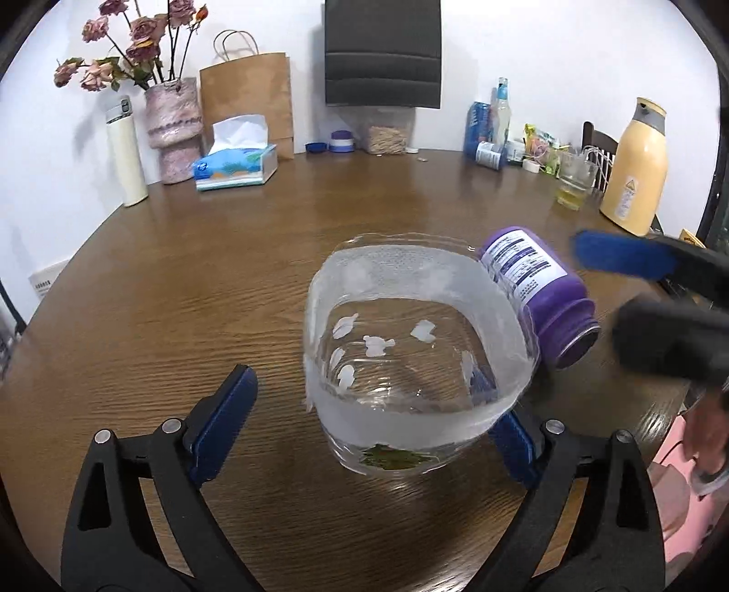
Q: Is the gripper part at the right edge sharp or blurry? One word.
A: Blurry
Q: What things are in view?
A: A wooden table holds a translucent container, a purple container, a tissue box, a paper bag, a vase of flowers, bottles and a glass.
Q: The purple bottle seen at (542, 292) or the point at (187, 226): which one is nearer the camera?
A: purple bottle seen at (542, 292)
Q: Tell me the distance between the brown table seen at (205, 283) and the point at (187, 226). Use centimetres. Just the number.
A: 16.0
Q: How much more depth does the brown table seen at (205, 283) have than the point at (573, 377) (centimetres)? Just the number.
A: 7.8
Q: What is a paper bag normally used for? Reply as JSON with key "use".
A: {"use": "carrying items"}
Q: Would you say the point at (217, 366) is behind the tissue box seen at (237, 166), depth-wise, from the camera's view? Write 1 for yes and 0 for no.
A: 0
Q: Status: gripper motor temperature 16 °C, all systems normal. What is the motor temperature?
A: 16 °C
